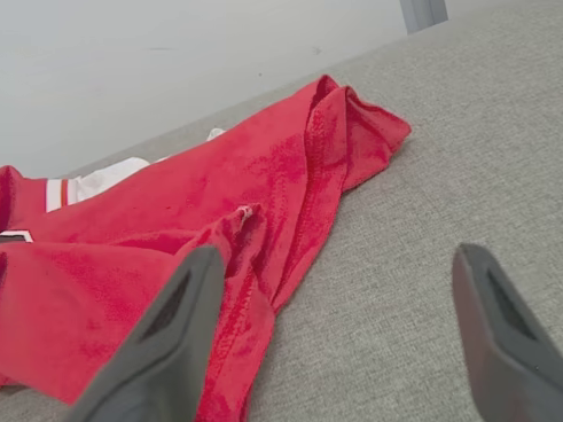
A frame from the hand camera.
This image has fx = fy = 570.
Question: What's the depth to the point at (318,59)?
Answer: The point at (318,59) lies at roughly 0.599 m from the camera.

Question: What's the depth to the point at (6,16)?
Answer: The point at (6,16) lies at roughly 0.516 m from the camera.

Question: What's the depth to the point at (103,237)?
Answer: The point at (103,237) lies at roughly 0.286 m from the camera.

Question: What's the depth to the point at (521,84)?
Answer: The point at (521,84) lies at roughly 0.321 m from the camera.

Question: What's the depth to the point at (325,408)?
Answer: The point at (325,408) lies at roughly 0.201 m from the camera.

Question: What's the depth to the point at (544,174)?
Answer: The point at (544,174) lies at roughly 0.254 m from the camera.

